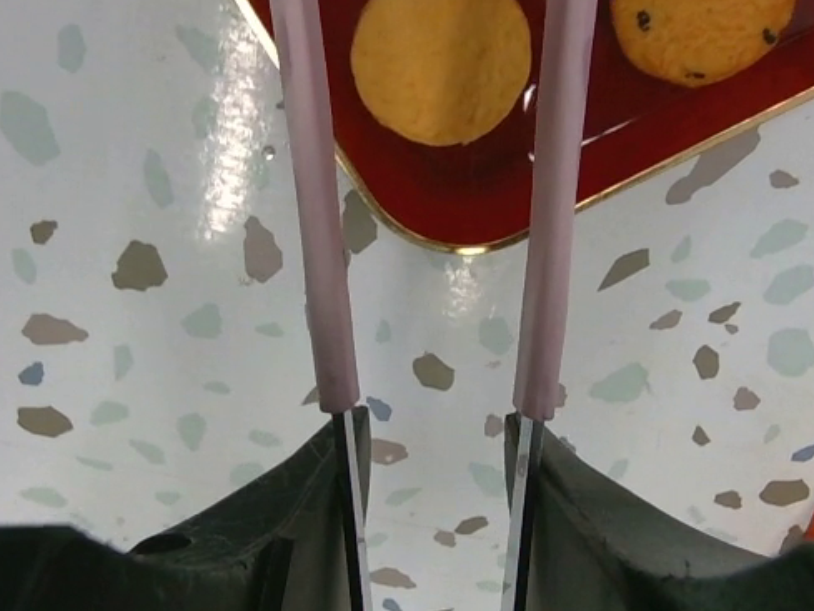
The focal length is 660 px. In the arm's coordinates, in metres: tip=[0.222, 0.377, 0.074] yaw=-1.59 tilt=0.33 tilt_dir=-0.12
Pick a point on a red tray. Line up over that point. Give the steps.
Red tray: pixel (453, 198)
Going straight down, the gripper lands at: (431, 289)
Offset right in the picture ~ 0.006 m
Offset up in the picture ~ 0.033 m
Picture right, in the arm's axes = (cos(yaw), sin(yaw)) = (cos(-1.59), sin(-1.59)) = (-0.019, -1.000)
Picture up, in the arm's axes = (-sin(yaw), cos(yaw)) = (1.000, -0.019)
Move = offset right * picture right + offset up * picture up = 0.006 * (-0.019, -1.000) + 0.033 * (1.000, -0.019) = (0.033, -0.007) m
New position = tip + move = (0.222, 0.377) + (0.033, -0.007) = (0.255, 0.370) m
Length of the move = sqrt(0.033**2 + (-0.007)**2) = 0.034 m
Already lined up (within 0.02 m)? 0.034 >= 0.02, so no
